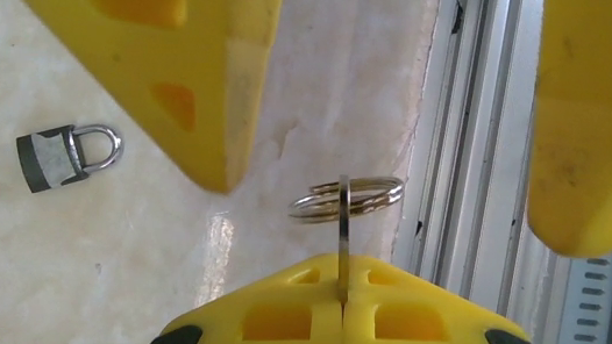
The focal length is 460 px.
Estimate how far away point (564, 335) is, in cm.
31.6
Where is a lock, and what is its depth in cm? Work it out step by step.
Location: (51, 155)
Endpoints: (64, 125), (78, 181)
Apparent size = √((78 − 64)² + (181 − 125)²) = 58 px
Physical size ≈ 3.2 cm
Depth = focal length × physical size / apparent size = 460 × 3.2 / 58 = 25.4 cm
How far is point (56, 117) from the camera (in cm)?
25.9
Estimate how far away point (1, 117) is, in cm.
25.4
